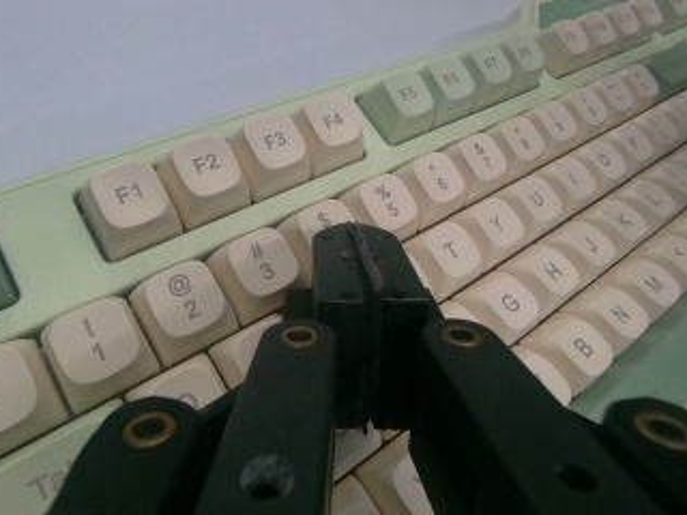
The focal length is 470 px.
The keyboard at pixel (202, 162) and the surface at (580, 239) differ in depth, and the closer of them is the keyboard at pixel (202, 162).
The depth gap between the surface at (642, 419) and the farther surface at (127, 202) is 0.038 m.
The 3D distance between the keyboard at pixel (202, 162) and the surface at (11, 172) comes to 0.073 m.
